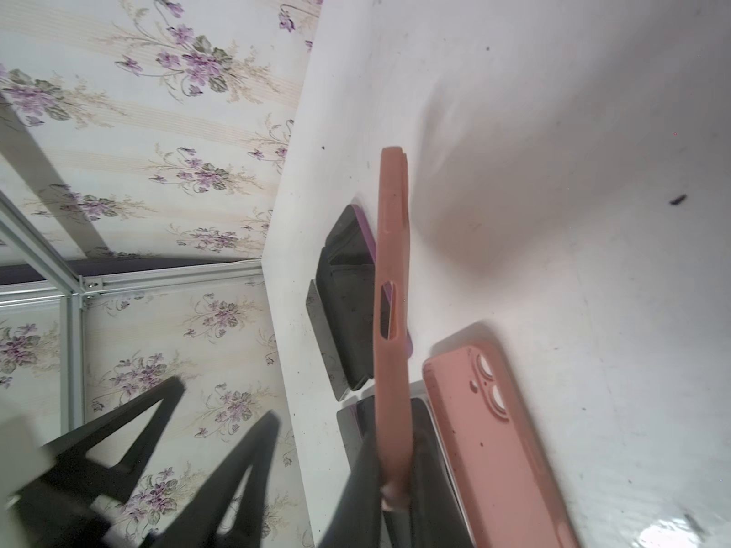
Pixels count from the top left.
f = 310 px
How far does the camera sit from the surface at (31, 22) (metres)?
0.353 m

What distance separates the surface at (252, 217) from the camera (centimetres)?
71.1 cm

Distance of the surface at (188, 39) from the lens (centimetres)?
38.1 cm

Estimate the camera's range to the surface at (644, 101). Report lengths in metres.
0.098 m

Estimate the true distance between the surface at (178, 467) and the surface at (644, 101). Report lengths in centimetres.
90.0 cm

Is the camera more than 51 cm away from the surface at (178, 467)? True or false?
true

